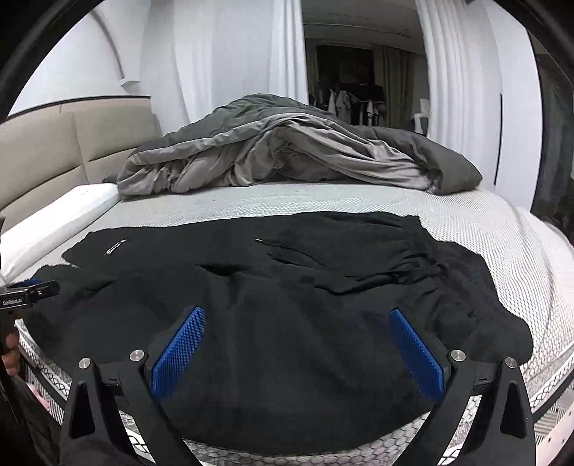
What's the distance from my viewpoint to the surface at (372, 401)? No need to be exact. 12 cm
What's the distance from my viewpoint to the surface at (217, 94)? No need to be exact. 163 cm
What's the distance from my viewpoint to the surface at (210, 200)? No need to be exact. 69 cm
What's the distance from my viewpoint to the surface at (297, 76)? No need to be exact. 153 cm
